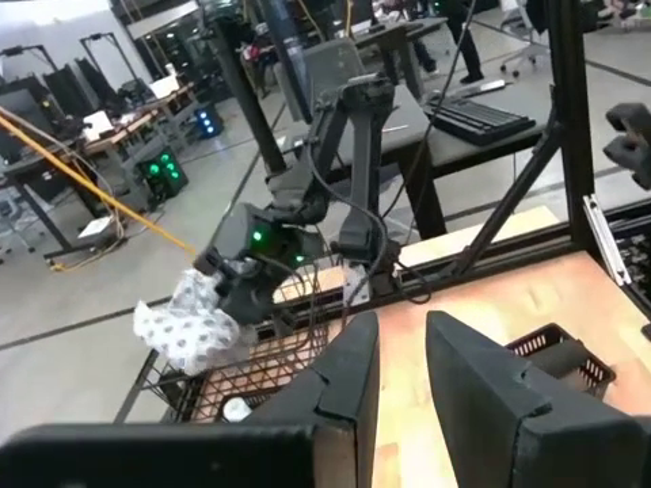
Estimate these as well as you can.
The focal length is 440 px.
[INFO] viewer distance to the spot at [400, 100]: 141.0 centimetres
[INFO] the spot at [548, 343] z distance from camera: 55.9 centimetres
[INFO] estimated depth of the spot at [402, 462]: 53.9 centimetres
